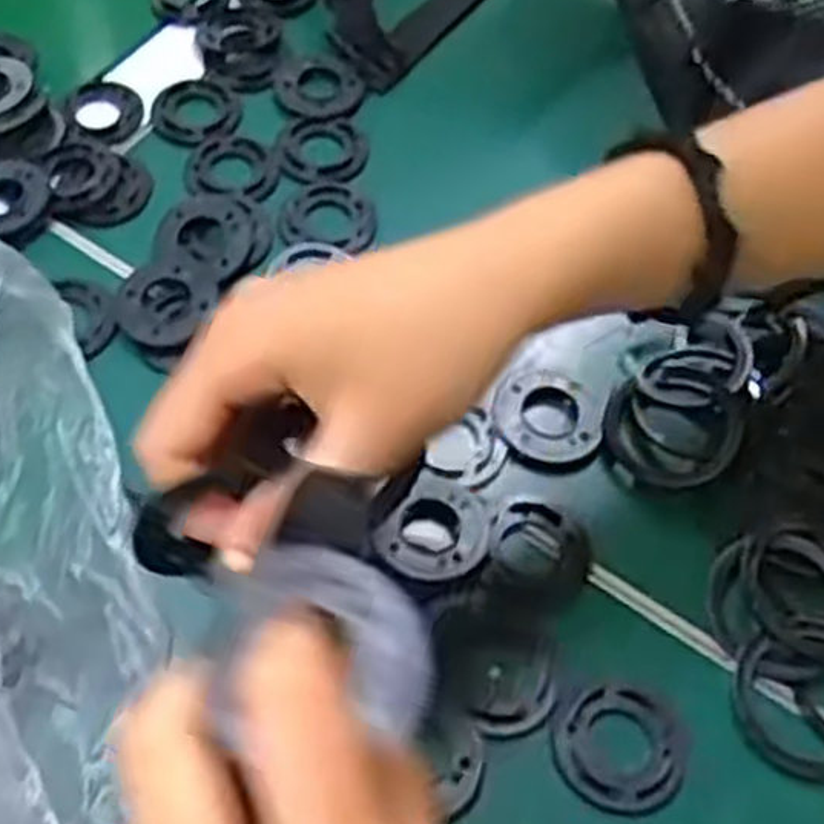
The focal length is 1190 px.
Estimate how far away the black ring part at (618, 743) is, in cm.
40.6
